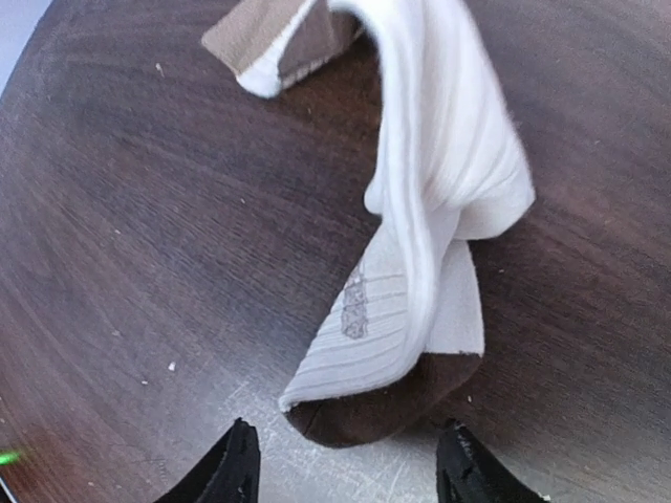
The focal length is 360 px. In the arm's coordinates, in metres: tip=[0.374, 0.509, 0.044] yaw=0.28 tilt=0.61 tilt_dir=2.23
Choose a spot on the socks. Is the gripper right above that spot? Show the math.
Socks: at (440, 157)
Where the gripper would land: (354, 428)
Error right in the image: about 0.028 m
Error up in the image: about 0.066 m
Image right, in the arm's axes = (cos(yaw), sin(yaw)) = (cos(0.28), sin(0.28)) = (0.961, 0.276)
Image up, in the arm's axes = (-sin(yaw), cos(yaw)) = (-0.276, 0.961)
Move = error right * image right + error up * image up = 0.028 * (0.961, 0.276) + 0.066 * (-0.276, 0.961) = (0.009, 0.071) m
New position = tip + move = (0.374, 0.509) + (0.009, 0.071) = (0.383, 0.580) m
Length of the move = sqrt(0.009^2 + 0.071^2) = 0.072 m
Lined up (within 0.02 m)? 0.072 >= 0.02, so no
